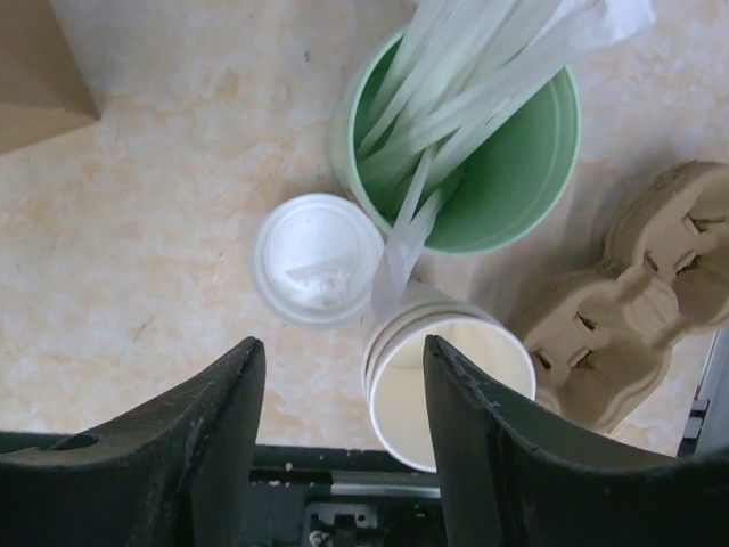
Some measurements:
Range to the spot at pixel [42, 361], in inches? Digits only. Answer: 14.4
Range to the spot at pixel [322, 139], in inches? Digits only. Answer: 13.9
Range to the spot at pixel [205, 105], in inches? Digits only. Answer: 13.4
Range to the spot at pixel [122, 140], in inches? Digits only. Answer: 13.3
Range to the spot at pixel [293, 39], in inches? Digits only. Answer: 13.3
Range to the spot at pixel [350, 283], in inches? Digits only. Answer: 13.7
